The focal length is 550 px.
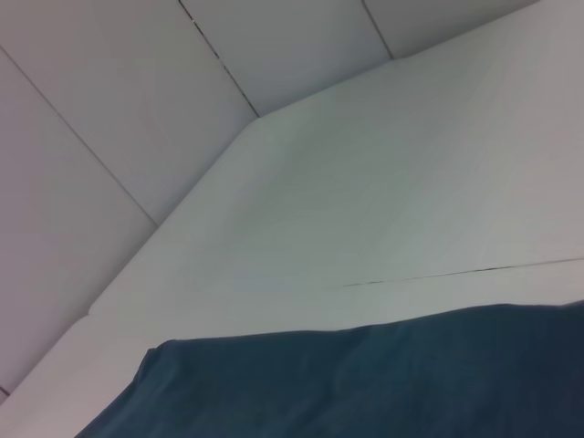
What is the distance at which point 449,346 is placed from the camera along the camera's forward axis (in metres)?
0.397

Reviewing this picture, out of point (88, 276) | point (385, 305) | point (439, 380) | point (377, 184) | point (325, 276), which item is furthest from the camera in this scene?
point (88, 276)

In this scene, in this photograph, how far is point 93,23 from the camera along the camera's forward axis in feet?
3.191

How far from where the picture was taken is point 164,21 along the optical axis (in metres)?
1.079

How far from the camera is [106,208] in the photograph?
97.6 centimetres

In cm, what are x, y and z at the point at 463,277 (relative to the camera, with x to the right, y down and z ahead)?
(13.3, 4.5, 44.5)

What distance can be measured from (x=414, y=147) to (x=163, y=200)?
55.7 centimetres

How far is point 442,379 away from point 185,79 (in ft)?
2.933

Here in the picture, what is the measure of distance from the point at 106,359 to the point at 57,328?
224 millimetres

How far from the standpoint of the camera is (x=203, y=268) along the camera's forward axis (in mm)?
767

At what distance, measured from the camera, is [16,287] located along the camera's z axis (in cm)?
85.9

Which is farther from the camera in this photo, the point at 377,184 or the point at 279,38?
the point at 279,38

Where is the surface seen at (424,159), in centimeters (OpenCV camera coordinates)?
(14.7, -7.2, 63.8)

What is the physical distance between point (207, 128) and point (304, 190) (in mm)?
452

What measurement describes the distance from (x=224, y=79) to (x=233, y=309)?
69.6 centimetres

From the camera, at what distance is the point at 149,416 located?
1.770ft

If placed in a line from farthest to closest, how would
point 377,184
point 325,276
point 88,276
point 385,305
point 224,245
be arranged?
point 88,276 > point 224,245 > point 377,184 > point 325,276 > point 385,305

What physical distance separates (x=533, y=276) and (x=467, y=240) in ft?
0.271

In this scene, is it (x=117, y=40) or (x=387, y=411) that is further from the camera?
(x=117, y=40)

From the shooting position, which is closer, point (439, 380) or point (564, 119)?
point (439, 380)

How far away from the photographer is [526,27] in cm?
76.5

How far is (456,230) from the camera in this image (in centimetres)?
49.9

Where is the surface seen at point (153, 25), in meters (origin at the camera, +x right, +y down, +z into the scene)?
(-0.273, -0.374, 1.062)
